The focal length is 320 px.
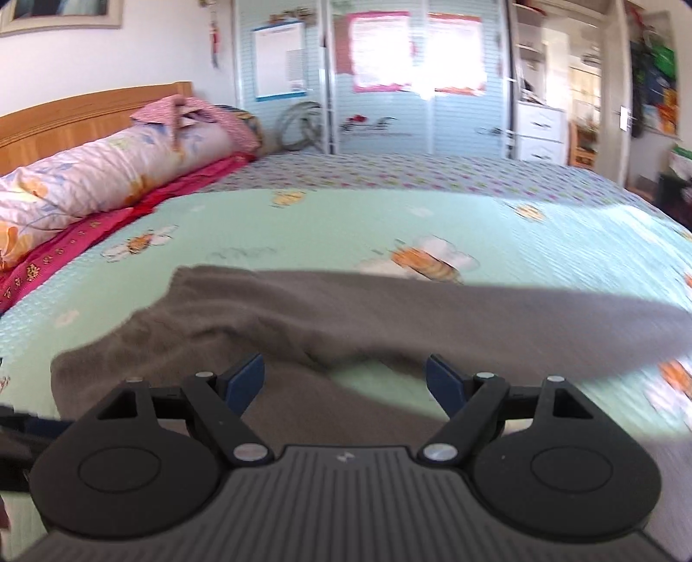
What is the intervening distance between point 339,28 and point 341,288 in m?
2.206

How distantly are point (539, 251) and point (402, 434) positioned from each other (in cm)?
40.4

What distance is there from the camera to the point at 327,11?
5.387 ft

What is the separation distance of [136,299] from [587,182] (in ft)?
4.529

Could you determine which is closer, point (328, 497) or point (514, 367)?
point (328, 497)

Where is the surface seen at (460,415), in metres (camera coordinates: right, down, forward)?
(0.027, 0.032, 0.069)

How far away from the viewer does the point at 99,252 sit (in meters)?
0.555

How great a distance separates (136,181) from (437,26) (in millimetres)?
2052

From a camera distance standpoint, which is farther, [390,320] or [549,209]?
[549,209]

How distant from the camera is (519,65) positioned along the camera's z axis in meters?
1.599

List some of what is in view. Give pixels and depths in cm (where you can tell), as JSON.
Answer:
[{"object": "pale green bedspread", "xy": [346, 225], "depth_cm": 57.2}, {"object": "pink cover", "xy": [78, 247], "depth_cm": 55.6}, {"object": "wooden headboard", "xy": [87, 113]}, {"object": "garment", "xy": [389, 320], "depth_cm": 31.6}, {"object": "floral bolster", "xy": [113, 169], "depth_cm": 65.6}]

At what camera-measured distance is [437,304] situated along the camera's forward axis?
1.095 feet

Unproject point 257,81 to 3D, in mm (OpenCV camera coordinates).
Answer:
(-678, -1510, 1995)

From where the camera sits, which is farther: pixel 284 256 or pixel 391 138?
pixel 391 138

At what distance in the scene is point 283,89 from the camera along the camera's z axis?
2.008 metres

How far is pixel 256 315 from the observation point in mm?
268

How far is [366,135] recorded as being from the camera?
2094 mm

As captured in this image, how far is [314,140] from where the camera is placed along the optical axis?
218.1cm
